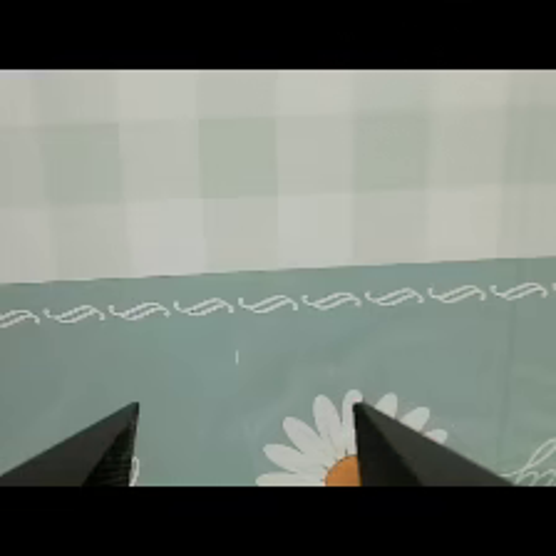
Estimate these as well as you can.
Which is farther from the spot the photo was taken from, the point at (43, 214) or the point at (107, 435)?
The point at (43, 214).
how far away is the point at (254, 100) from the camera in this shot
No need to be exact.
0.29 m.
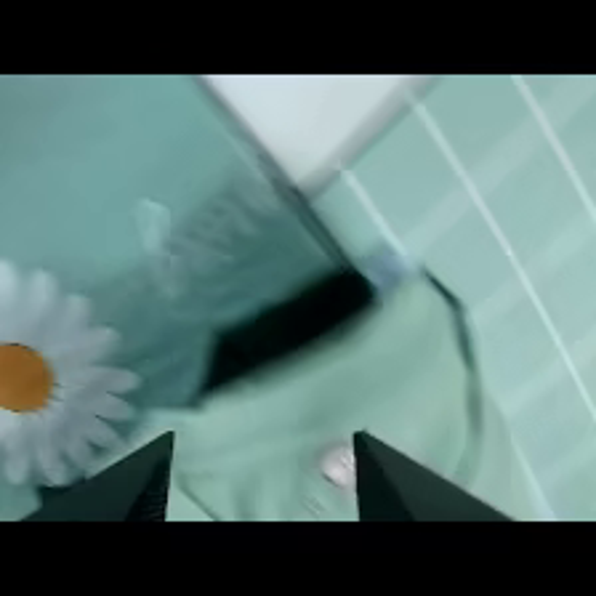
how far away is the point at (243, 496) from the camera in this shot
No need to be exact.
0.38 m.
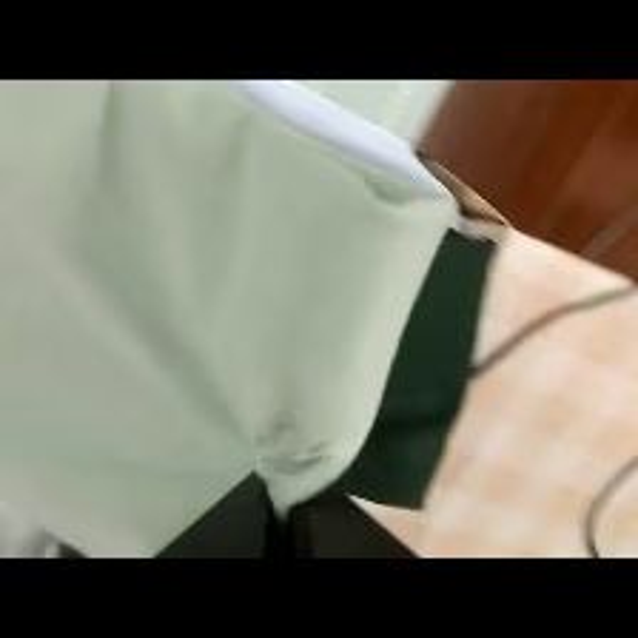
how far away is the point at (365, 534) from the camera in this shot
No need to be exact.
0.14 m.
